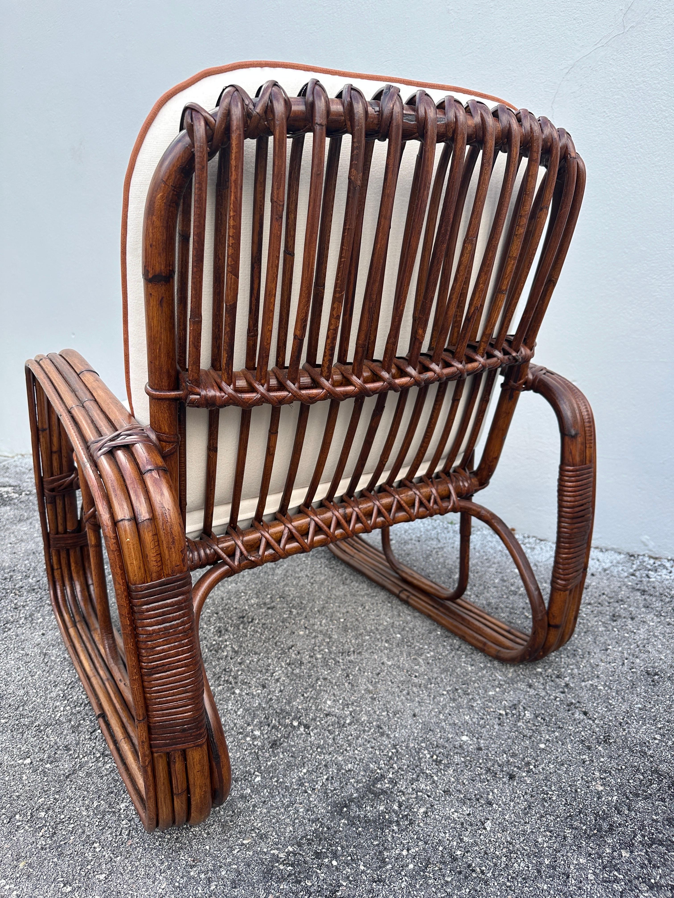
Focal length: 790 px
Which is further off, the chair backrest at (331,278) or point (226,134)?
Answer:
the chair backrest at (331,278)
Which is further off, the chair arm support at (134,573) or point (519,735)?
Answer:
point (519,735)
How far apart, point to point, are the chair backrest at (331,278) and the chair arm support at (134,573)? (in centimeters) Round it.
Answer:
about 44 centimeters
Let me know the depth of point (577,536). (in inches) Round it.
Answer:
about 54 inches
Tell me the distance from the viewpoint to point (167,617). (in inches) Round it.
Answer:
about 37 inches
